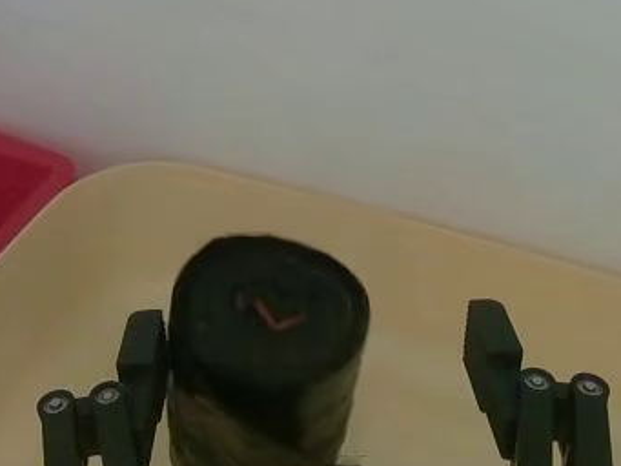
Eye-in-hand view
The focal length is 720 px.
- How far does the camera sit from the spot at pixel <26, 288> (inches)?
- 11.8 in
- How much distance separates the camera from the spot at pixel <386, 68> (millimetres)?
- 303 mm
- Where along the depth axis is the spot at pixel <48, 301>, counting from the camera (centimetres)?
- 31.9 cm
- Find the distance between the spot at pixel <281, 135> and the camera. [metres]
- 0.342 m
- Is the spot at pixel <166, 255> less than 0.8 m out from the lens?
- yes
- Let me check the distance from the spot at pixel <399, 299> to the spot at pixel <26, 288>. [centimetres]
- 16.8 cm
